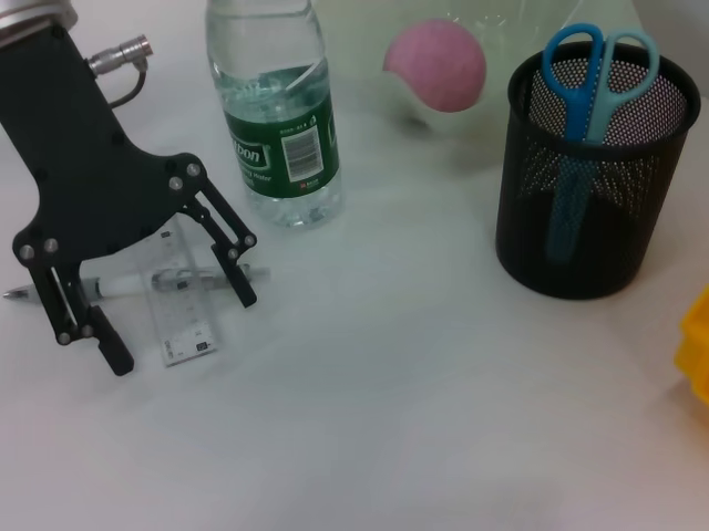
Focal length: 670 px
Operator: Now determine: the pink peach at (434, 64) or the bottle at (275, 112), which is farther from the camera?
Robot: the pink peach
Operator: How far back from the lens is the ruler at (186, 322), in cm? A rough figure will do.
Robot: 36 cm
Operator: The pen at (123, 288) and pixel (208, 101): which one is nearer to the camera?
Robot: the pen at (123, 288)
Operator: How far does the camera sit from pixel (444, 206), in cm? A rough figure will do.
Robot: 41 cm
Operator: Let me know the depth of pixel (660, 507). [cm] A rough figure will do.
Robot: 28 cm
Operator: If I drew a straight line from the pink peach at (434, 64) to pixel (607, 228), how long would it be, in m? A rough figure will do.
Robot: 0.16 m
